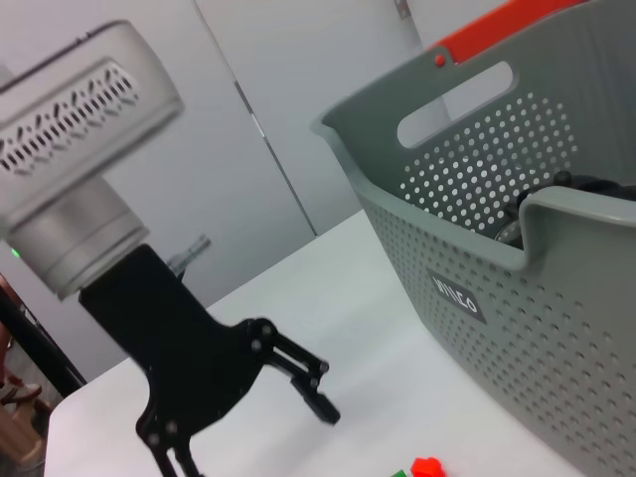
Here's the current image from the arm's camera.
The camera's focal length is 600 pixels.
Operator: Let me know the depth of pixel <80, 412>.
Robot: Approximately 25.0 in.
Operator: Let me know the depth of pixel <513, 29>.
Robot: Approximately 19.2 in.
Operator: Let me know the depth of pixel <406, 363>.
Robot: Approximately 18.1 in.
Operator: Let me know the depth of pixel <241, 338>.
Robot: Approximately 13.3 in.
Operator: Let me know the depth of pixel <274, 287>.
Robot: Approximately 26.8 in.
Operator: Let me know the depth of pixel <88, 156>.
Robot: Approximately 10.7 in.
